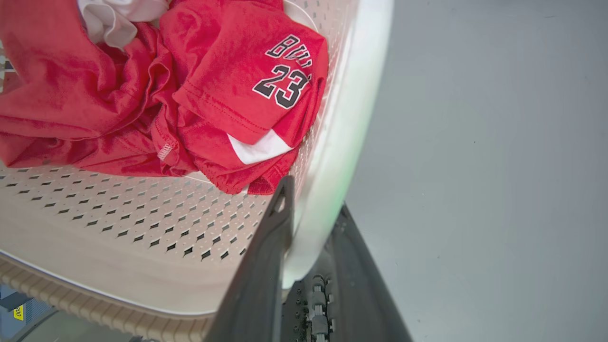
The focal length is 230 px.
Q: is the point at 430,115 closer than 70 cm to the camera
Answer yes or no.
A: Yes
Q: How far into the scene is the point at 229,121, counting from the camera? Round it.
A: Somewhere near 18 cm.
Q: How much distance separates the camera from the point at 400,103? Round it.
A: Somewhere near 39 cm.
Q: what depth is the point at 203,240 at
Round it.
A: The point at 203,240 sits about 17 cm away.
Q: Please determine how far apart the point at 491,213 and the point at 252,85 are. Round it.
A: Roughly 46 cm in a straight line.
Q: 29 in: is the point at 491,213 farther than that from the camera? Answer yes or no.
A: No
